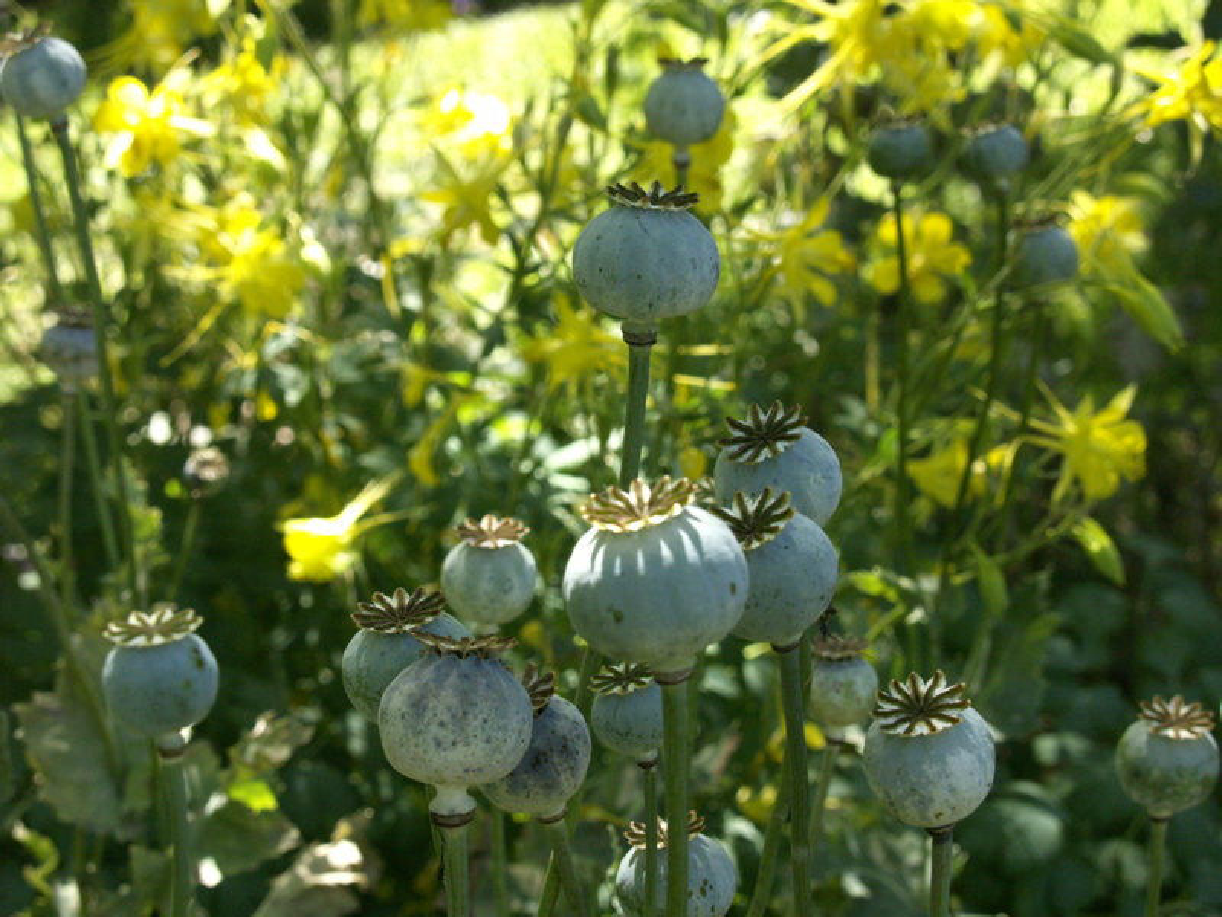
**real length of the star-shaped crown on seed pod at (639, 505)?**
approximately 2.8 cm

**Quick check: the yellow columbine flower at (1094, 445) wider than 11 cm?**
no

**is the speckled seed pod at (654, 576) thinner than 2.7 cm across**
no

